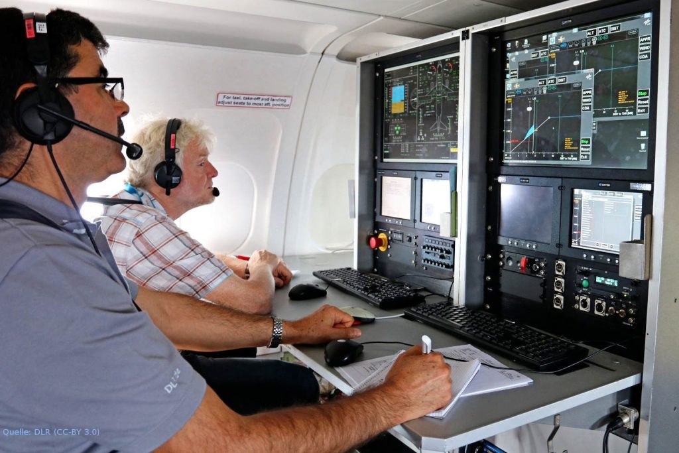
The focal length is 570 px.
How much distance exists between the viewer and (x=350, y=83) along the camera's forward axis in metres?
3.75

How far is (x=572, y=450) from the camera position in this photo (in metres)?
1.99

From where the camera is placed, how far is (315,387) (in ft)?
7.43

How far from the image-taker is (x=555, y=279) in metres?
1.94

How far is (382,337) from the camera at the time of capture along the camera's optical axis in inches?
76.4

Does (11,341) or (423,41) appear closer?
(11,341)

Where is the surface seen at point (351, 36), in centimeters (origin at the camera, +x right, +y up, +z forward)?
(6, 103, 310)

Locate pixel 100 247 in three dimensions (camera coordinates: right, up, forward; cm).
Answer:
(-55, -5, 133)

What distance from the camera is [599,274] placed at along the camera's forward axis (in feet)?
5.85

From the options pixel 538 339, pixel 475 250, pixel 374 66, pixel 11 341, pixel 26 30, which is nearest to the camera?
pixel 11 341

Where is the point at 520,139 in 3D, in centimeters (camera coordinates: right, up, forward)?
(65, 31, 205)

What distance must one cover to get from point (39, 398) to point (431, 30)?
96.8 inches

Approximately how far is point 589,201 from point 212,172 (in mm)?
1680

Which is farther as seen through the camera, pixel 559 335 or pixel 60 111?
pixel 559 335

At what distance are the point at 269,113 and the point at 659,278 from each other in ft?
8.33

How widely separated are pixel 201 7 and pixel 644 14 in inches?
73.2

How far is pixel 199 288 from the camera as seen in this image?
223cm

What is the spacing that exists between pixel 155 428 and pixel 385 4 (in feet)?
6.58

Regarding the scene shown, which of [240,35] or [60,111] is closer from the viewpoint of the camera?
[60,111]

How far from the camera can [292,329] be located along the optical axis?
6.31 ft

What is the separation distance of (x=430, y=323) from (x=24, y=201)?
4.49 ft

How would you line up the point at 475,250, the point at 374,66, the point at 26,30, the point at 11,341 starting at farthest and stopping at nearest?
the point at 374,66 > the point at 475,250 > the point at 26,30 > the point at 11,341

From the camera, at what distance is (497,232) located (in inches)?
85.4
